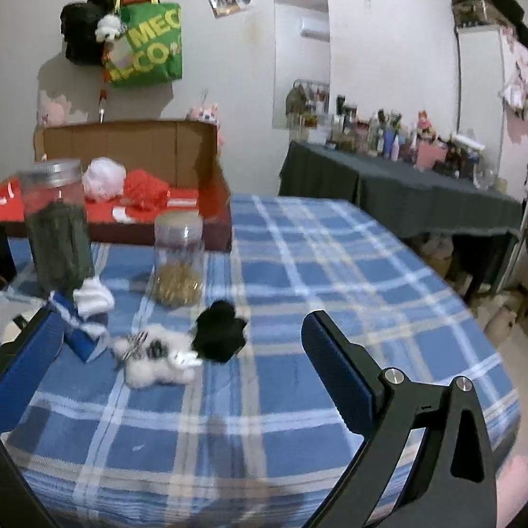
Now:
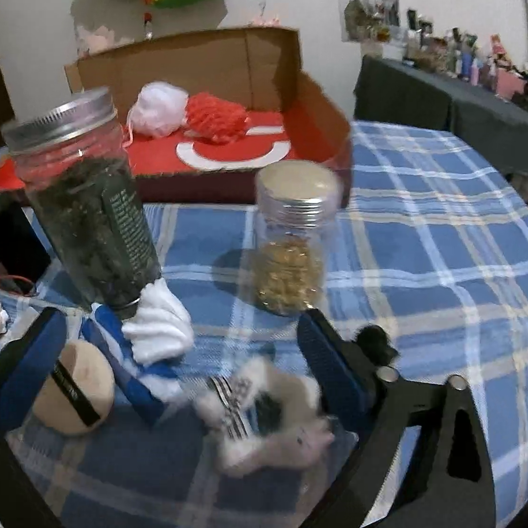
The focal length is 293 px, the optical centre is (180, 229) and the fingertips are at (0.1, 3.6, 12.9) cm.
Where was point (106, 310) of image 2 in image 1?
[60, 296]
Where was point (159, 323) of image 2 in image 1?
[95, 290]
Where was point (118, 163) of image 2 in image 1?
[79, 204]
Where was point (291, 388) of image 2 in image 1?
[174, 337]
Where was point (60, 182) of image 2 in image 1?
[47, 209]
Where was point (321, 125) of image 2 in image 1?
[219, 197]
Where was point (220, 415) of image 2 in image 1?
[128, 349]
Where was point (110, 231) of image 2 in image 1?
[71, 243]
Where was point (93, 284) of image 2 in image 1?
[53, 281]
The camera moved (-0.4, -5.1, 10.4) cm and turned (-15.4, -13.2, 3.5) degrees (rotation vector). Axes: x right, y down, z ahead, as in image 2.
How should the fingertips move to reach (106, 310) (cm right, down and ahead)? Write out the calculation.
Same point in image 1: (60, 296)
Lens distortion: significant, but it mostly cancels in the depth
Corrected for the turn = (60, 296) rotated by (15.4, 13.2, -3.5) degrees = (137, 219)
Shift in y = 219 - 310 = -91 px
Pixels from centre = 219 - 229 = -10 px
Depth = (focal length · move down - pixels from centre · move ahead) / shift = (293 · (-5.1) - (-10) · 10.4) / (-91) = (-1494.3 - (-104)) / (-91) = -1390.3 / (-91) = 15.3 cm
Right of the camera ≈ -4.1 cm
Down from the camera ≈ 4.5 cm
Offset = (right, down, depth) - fingertips = (-4.1, 4.5, 15.3) - (0.1, 3.6, 12.9) = (-4.2, 0.9, 2.4) cm
Would closing now pinch that exact spot? no
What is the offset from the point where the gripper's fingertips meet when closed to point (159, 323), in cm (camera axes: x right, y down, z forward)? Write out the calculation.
Same point in image 1: (95, 290)
Lens distortion: small
Corrected for the turn = (95, 290) rotated by (15.4, 13.2, -3.5) degrees = (167, 212)
Shift in y = 212 - 323 = -111 px
Pixels from centre = 212 - 229 = -17 px
Depth = (focal length · move down - pixels from centre · move ahead) / shift = (293 · (-5.1) - (-17) · 10.4) / (-111) = (-1494.3 - (-176.8)) / (-111) = -1317.5 / (-111) = 11.9 cm
Right of the camera ≈ -0.9 cm
Down from the camera ≈ 4.0 cm
Offset = (right, down, depth) - fingertips = (-0.9, 4.0, 11.9) - (0.1, 3.6, 12.9) = (-1.0, 0.4, -1.0) cm
Would closing now pinch that exact spot? yes
